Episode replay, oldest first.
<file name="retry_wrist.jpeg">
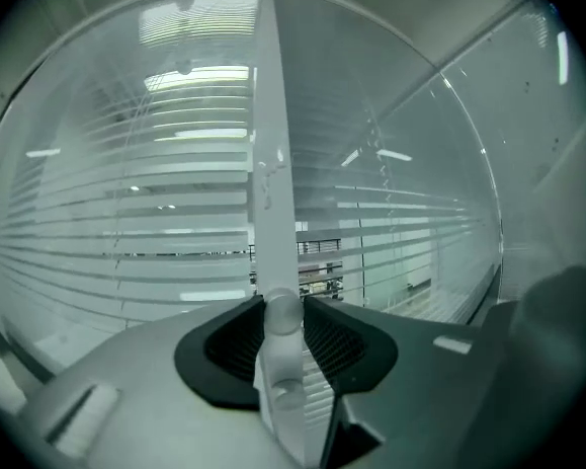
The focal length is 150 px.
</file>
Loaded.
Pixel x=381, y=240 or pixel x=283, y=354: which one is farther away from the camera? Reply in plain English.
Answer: Pixel x=381, y=240 is the more distant one.
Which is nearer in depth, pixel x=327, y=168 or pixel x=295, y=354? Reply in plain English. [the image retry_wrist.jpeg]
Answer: That would be pixel x=295, y=354.
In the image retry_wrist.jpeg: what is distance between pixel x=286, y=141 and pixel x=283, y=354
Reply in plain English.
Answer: I get 19.0 cm.
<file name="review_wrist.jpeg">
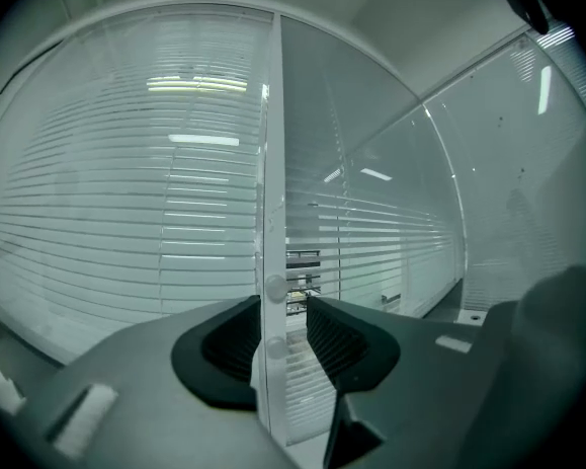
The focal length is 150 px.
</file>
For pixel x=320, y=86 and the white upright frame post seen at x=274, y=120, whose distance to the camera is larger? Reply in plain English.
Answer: Pixel x=320, y=86, I'd say.
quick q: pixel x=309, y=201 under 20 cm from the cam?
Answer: no
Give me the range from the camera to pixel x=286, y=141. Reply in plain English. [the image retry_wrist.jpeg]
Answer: 12.9 cm, roughly.
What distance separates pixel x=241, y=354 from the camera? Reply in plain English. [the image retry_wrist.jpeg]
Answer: 7.2 cm or so.
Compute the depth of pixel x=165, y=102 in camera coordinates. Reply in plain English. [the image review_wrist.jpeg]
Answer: About 14.5 cm.
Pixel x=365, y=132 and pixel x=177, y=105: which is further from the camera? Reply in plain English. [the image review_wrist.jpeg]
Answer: I'd go with pixel x=365, y=132.
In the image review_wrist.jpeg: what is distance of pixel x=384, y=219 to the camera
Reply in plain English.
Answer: The camera is 31.6 cm from pixel x=384, y=219.
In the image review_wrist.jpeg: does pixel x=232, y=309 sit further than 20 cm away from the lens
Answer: no
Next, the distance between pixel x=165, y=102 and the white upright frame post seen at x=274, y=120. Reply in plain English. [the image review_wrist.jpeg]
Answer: Roughly 18.5 cm in a straight line.
